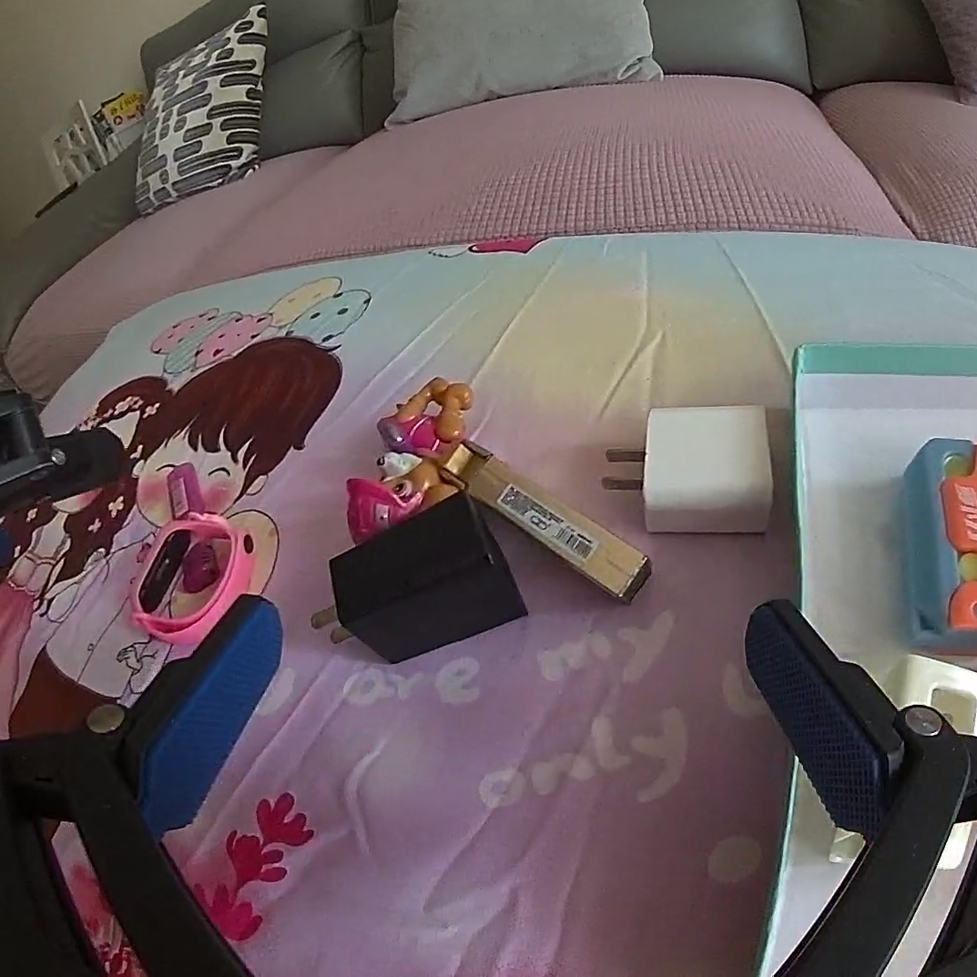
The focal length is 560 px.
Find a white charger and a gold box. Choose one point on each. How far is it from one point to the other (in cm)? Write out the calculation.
White charger: pixel (698, 480), depth ≈ 16.9 cm
Gold box: pixel (553, 532), depth ≈ 17.3 cm
Gap across the image ≈ 4.9 cm
Depth gap = 17.3 - 16.9 = 0.4 cm
Distance = √(gap across the image² + depth gap²) = √(4.9² + 0.4²) = 4.9 cm
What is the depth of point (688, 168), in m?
0.406
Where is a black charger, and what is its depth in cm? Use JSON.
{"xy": [427, 585], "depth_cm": 15.2}
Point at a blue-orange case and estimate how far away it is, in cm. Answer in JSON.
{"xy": [964, 558], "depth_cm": 11.8}
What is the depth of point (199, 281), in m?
0.540
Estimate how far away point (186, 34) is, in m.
0.946
